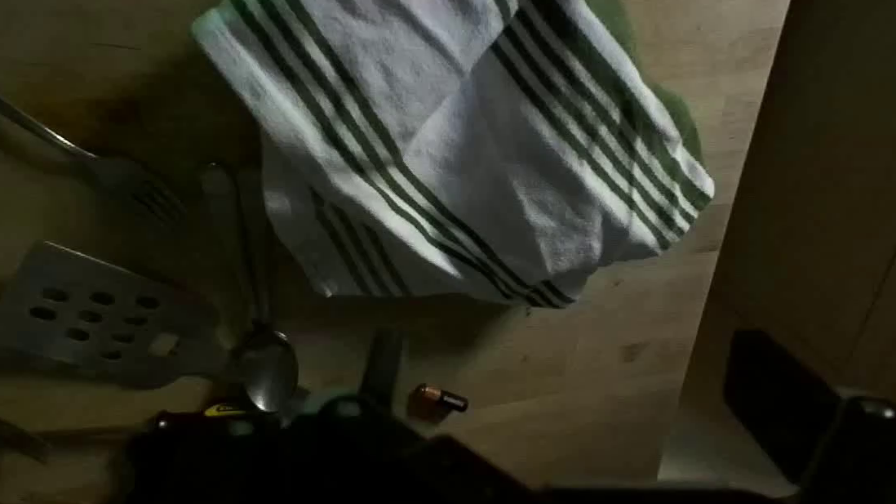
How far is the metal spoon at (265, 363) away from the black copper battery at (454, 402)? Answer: 17.1 centimetres
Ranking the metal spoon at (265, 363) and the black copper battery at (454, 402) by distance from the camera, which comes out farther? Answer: the black copper battery
